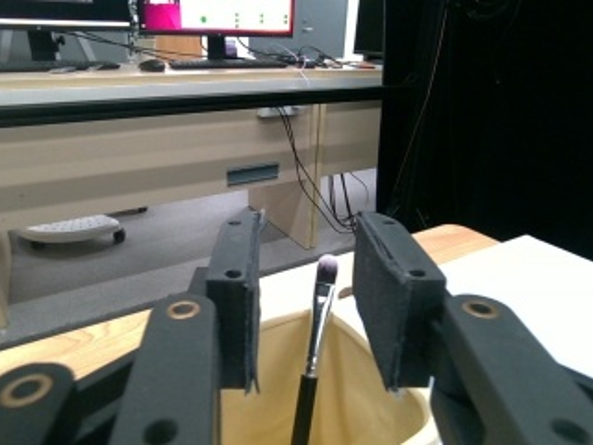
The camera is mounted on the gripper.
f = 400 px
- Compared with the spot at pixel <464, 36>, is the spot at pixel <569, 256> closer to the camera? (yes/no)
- Yes
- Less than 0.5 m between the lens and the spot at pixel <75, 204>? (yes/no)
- No
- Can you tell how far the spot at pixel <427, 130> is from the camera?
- 1.34 m
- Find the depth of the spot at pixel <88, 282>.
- 1.48 m
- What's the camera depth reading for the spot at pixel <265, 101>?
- 1.07 m
